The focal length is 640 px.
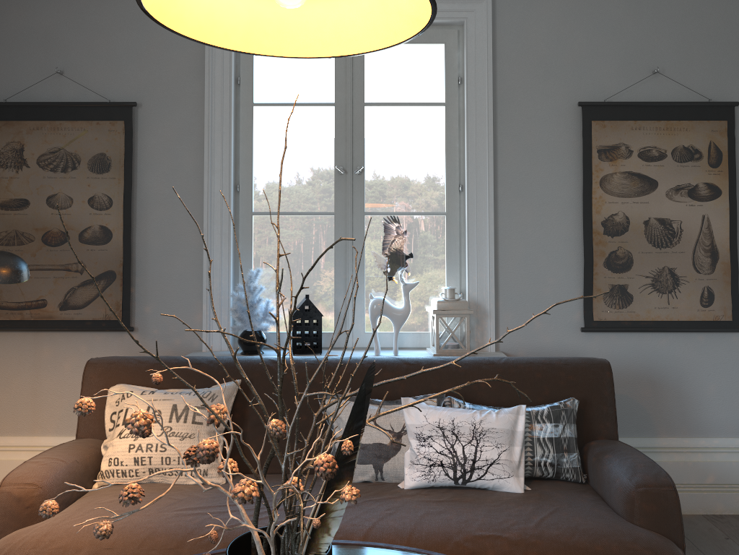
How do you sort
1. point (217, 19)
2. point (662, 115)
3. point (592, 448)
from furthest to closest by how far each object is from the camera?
point (662, 115)
point (592, 448)
point (217, 19)

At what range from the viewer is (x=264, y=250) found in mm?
3240

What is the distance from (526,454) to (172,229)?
6.53ft

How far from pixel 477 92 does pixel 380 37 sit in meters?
1.99

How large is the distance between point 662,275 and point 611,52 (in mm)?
1120

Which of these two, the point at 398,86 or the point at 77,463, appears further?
the point at 398,86

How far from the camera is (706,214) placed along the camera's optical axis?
10.2 feet

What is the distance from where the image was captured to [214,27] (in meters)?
1.23

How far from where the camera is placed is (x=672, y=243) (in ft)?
10.2

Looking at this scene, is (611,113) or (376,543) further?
(611,113)

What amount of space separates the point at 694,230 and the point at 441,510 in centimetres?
196

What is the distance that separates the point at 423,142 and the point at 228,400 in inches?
62.4

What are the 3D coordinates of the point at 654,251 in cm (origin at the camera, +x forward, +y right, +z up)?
(311, 139, 10)

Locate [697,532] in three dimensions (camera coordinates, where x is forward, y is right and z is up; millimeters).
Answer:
(2913, 1493, -1180)

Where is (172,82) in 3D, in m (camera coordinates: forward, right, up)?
(3.19, -0.98, 0.95)

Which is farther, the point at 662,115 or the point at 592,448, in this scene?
the point at 662,115

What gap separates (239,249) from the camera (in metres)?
3.24

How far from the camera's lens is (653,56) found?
314 cm

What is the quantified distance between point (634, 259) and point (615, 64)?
3.15ft

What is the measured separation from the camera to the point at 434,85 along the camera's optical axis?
3198mm

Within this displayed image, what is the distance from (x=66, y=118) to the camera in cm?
316

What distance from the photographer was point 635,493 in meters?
2.04

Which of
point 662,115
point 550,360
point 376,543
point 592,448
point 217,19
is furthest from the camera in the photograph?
point 662,115
